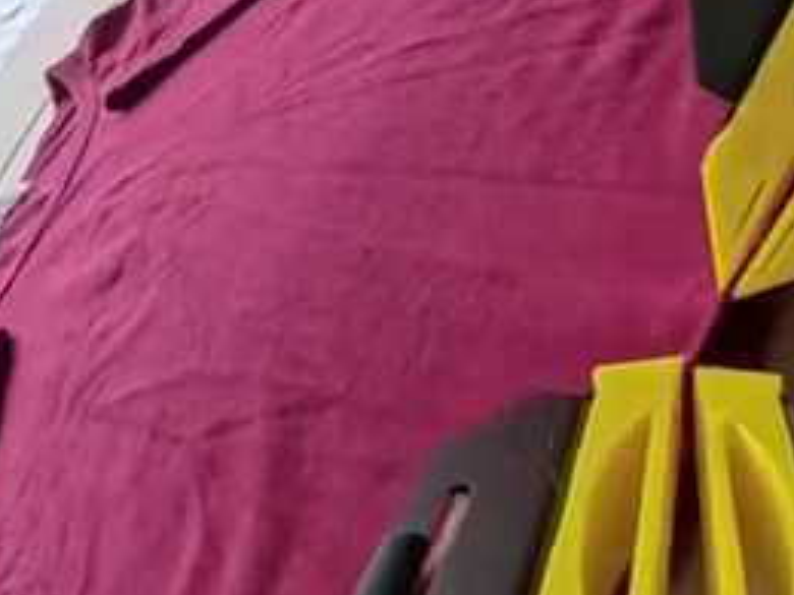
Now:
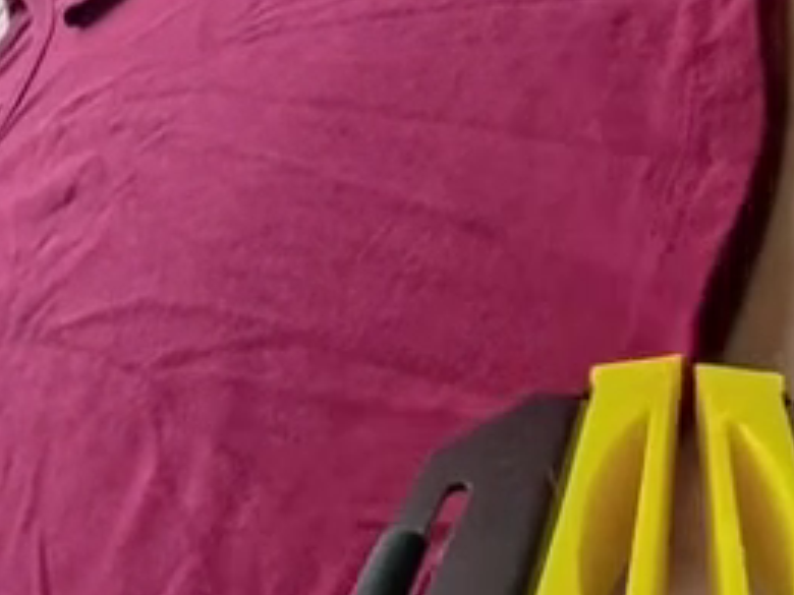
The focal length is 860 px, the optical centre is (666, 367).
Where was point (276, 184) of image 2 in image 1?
[309, 252]
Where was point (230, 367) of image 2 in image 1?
[269, 434]
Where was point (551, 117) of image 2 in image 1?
[571, 167]
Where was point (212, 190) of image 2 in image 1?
[248, 262]
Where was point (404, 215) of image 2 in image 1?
[432, 275]
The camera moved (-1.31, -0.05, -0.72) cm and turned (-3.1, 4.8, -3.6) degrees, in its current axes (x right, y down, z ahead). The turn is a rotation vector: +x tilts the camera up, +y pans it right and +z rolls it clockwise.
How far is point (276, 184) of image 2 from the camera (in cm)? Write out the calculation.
Same point in image 1: (309, 252)
Lens distortion: too large to triangulate
Estimated depth ≈ 35.3 cm
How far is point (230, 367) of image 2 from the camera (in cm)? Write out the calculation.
Same point in image 1: (269, 434)
Lens distortion: too large to triangulate
Estimated depth ≈ 31.7 cm
